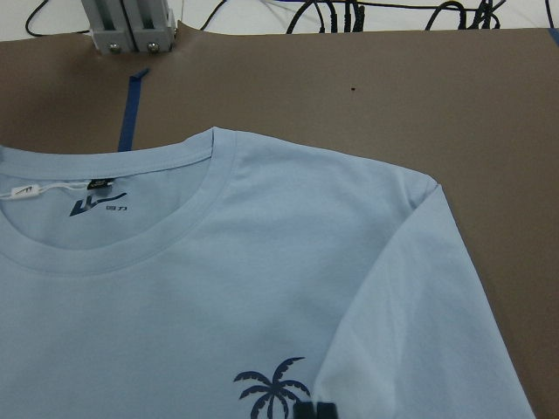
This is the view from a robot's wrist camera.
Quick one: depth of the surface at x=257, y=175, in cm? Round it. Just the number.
30
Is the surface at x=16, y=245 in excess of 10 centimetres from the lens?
yes
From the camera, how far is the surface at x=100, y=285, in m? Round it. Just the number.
0.25
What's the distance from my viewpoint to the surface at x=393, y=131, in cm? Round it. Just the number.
33
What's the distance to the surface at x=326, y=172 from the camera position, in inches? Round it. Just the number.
12
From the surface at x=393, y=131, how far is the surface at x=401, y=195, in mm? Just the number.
63
